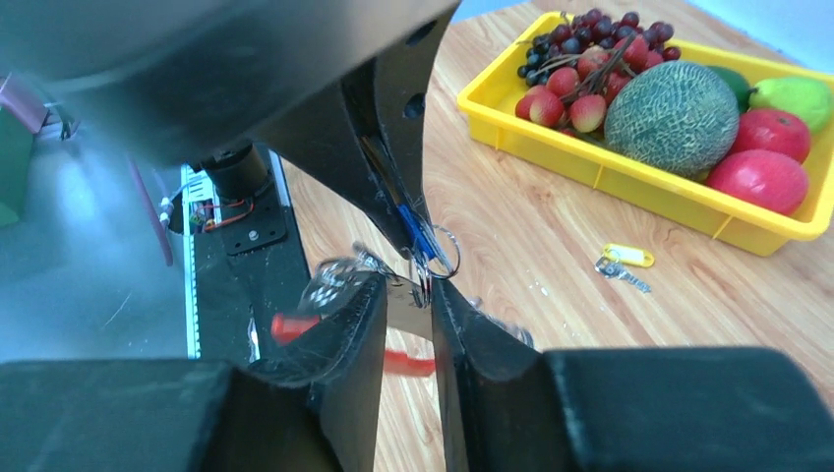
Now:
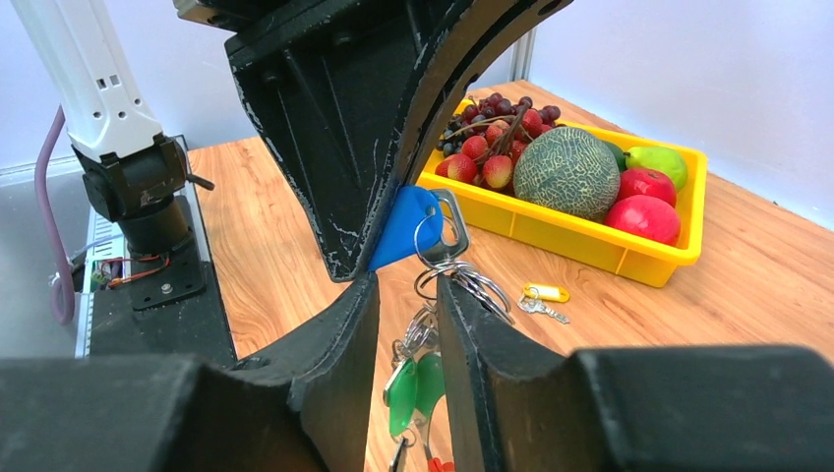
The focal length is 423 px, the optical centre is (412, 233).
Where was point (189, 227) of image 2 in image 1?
[268, 171]
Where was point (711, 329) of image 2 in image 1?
[819, 310]
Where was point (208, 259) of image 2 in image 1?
[288, 203]
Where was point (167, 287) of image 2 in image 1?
[254, 234]
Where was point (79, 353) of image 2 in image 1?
[187, 294]
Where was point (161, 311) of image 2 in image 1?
[251, 256]
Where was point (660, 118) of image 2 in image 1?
[812, 24]
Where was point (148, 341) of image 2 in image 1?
[242, 285]
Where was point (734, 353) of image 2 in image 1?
on the gripper
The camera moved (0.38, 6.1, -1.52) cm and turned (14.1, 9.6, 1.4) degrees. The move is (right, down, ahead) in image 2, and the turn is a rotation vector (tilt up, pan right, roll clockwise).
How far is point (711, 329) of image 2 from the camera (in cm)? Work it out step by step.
In image 1: (819, 310)
Lens distortion: small
Corrected for the turn = (819, 310) rotated by (-14.1, -9.6, -1.4) degrees = (725, 397)
Disparity in y = 397 - 329 = 68 px
Pixels from centre = 397 - 233 = 164 px
Depth = (focal length × move down - pixels from centre × move ahead) / disparity = (423 × 6.1 - 164 × (-1.52)) / 68 = (2580.3 - (-249.28)) / 68 = 2829.58 / 68 = 41.6 cm
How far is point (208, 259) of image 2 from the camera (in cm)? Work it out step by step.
In image 1: (288, 203)
Lens distortion: small
Corrected for the turn = (288, 203) rotated by (-14.1, -9.6, -1.4) degrees = (204, 314)
Disparity in y = 314 - 259 = 55 px
Pixels from centre = 314 - 233 = 81 px
Depth = (focal length × move down - pixels from centre × move ahead) / disparity = (423 × 6.1 - 81 × (-1.52)) / 55 = (2580.3 - (-123.12)) / 55 = 2703.42 / 55 = 49.2 cm
